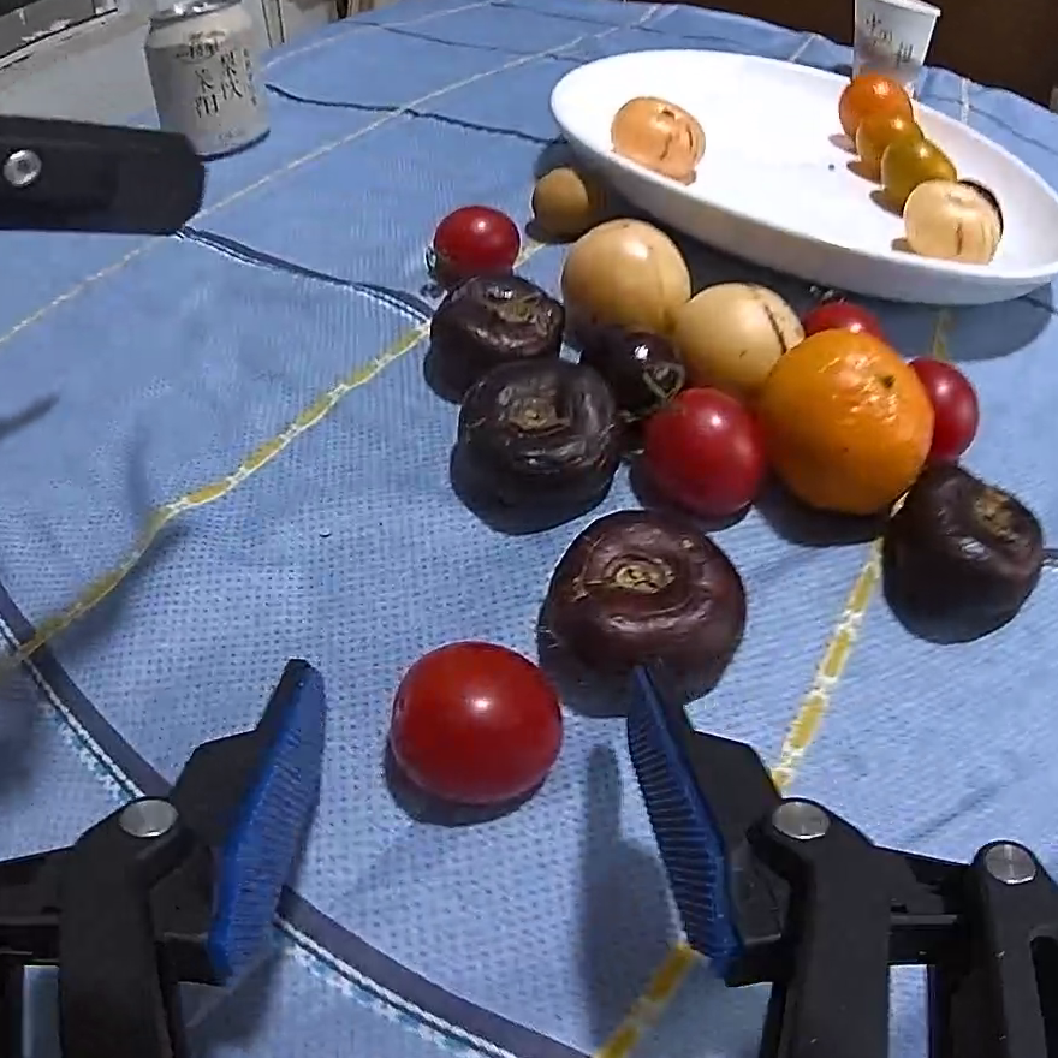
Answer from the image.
(1) Between the dark purple fruit located at (964, 552) and the stray tomato located at (476, 243), what's the distance?
Solution: 179 millimeters
(2) Determine the physical width of the red cherry tomato located at (476, 720).
Solution: 29 millimeters
(3) Estimate, in the real 3D scene, the distance from the red cherry tomato located at (476, 720) to the white plate located at (777, 194).
Solution: 281 millimeters
